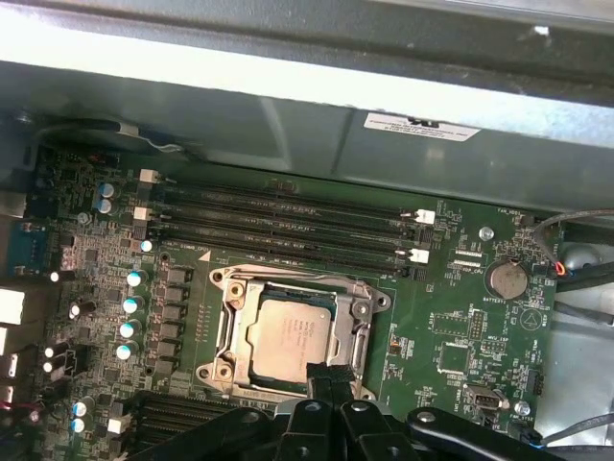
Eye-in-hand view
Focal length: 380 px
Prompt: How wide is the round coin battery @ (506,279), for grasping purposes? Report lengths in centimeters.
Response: Approx. 2.3 centimeters.

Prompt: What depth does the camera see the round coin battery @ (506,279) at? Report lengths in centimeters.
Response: Approx. 21.0 centimeters.

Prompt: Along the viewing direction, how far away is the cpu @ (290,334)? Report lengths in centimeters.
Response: Approx. 21.1 centimeters.

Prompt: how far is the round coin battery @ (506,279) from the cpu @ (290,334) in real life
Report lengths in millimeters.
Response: Approx. 124 millimeters.

